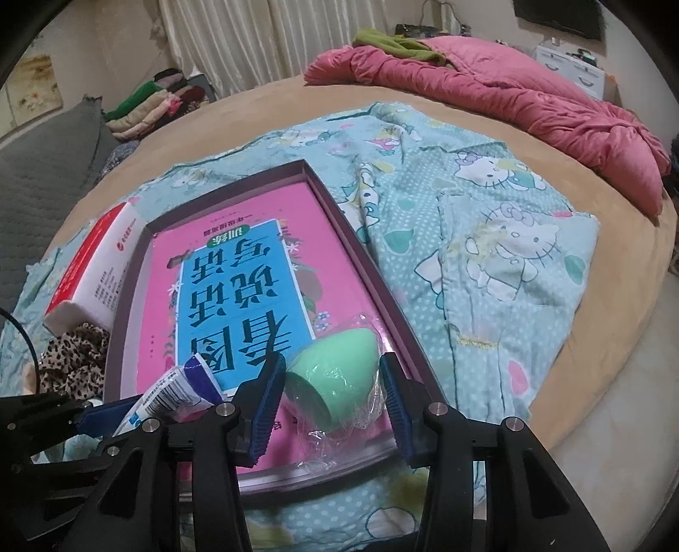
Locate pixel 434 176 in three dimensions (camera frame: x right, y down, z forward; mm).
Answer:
(115, -133, 268)

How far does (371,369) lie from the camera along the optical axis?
117 millimetres

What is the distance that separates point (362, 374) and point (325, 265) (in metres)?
0.117

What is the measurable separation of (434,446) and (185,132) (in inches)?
45.01

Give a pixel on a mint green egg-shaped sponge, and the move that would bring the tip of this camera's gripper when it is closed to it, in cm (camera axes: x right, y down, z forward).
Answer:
[335, 361], offset (-0.1, -0.5, -1.4)

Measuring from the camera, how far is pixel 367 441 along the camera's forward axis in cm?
11.2

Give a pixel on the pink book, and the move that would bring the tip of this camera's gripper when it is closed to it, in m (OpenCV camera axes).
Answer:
[238,289], offset (-0.082, -0.038, 0.081)

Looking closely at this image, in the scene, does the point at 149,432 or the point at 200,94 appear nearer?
the point at 149,432

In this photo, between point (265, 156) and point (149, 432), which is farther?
point (265, 156)

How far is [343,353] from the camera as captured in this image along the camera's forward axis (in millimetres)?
118

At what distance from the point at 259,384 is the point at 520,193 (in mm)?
311

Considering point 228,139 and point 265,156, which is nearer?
point 265,156

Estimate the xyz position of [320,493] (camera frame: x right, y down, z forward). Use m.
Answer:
(-0.008, 0.111, 0.112)

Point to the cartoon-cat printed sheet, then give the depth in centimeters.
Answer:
[488,238], 19.9 centimeters

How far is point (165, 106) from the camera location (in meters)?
1.152

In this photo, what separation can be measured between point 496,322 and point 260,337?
168 millimetres

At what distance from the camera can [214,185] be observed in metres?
0.369

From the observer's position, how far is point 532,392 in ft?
0.400

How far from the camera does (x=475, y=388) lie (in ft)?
0.444

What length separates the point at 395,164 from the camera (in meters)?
0.301
